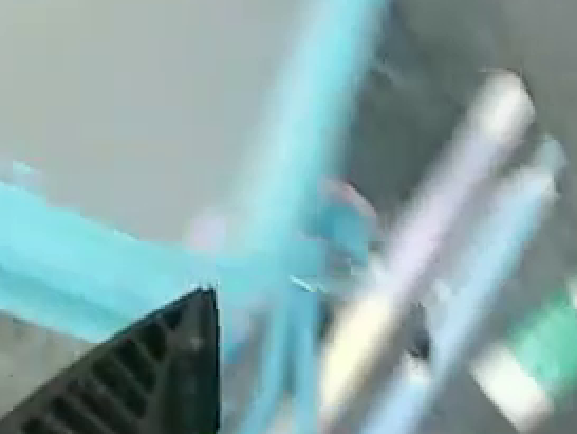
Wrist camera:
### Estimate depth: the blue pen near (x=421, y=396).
~268 mm.

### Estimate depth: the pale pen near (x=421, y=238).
~264 mm.

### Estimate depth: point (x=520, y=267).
~269 mm.

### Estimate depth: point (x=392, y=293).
~264 mm.

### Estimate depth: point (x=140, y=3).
~261 mm.

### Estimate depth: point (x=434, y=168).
~270 mm.

